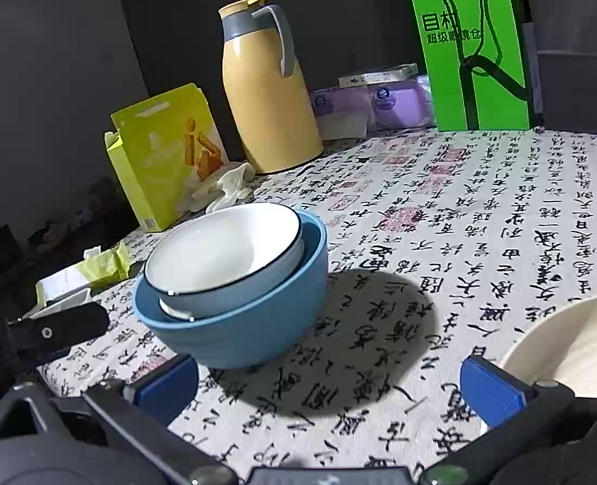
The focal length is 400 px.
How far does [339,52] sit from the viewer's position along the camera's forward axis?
284.6 cm

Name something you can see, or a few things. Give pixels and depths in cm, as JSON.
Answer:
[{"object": "calligraphy-print tablecloth", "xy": [545, 219], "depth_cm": 34.0}, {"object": "blue bowl", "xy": [242, 316], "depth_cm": 22.6}, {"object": "yellow thermos jug", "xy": [270, 89], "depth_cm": 64.8}, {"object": "green sign", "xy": [472, 51], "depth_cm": 57.6}]

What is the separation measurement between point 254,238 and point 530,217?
266mm

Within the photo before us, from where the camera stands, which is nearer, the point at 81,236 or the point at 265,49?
the point at 265,49

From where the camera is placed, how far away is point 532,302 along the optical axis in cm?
25.4

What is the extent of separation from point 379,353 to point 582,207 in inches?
10.70

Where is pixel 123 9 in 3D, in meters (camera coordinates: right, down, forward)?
(-1.336, -1.741, 2.438)

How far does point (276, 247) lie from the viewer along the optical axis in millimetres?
327

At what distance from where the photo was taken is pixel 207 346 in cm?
23.9

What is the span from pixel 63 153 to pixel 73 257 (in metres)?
0.872

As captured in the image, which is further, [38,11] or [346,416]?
[38,11]

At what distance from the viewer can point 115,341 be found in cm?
37.5

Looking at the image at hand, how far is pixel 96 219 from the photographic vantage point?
1.943m

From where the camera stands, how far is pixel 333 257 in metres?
0.394

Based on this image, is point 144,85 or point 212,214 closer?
point 212,214

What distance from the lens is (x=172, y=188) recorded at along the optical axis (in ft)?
2.083

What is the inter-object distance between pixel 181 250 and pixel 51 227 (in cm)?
206.6

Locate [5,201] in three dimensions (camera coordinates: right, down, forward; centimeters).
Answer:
(-177.7, -27.1, 195.0)
